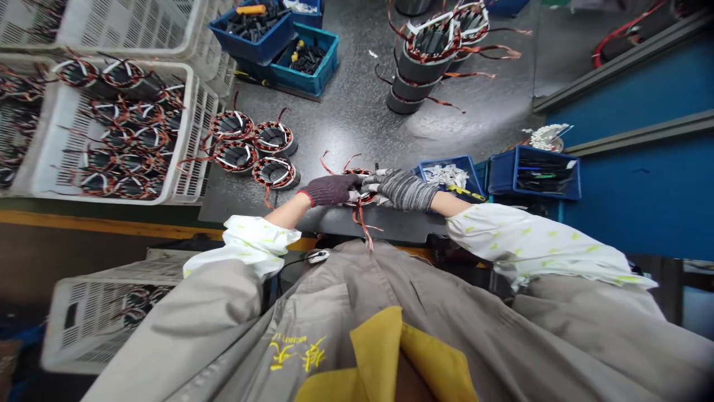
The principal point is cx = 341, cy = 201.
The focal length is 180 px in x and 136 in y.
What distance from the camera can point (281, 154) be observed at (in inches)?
18.70

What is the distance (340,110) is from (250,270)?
62.3cm

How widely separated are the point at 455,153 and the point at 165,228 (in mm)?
1972

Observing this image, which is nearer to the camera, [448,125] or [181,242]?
[448,125]

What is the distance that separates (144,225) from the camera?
4.510 feet

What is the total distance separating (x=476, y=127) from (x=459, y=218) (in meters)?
0.535

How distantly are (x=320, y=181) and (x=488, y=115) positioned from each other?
670 millimetres

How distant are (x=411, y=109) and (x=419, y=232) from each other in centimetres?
51.4

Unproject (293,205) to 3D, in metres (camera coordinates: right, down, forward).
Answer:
(-0.080, 0.009, 0.295)

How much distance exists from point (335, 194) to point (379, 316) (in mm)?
227

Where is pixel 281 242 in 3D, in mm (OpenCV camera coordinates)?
(-92, 84, 269)

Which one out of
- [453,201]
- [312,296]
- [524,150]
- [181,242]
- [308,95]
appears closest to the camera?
[312,296]

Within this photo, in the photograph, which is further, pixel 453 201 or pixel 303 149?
pixel 303 149

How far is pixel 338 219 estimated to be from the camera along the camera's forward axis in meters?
0.578

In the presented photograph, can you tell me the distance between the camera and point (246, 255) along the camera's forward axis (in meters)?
0.240

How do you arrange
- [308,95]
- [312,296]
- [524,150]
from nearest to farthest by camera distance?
1. [312,296]
2. [524,150]
3. [308,95]

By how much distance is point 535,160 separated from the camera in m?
0.459

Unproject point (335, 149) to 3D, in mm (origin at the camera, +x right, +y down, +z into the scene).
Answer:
(-20, -220, 570)

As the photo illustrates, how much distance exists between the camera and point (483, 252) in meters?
0.285

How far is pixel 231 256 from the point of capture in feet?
0.776

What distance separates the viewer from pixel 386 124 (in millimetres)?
576

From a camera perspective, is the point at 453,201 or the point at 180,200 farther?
the point at 180,200

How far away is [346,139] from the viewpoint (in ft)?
1.874
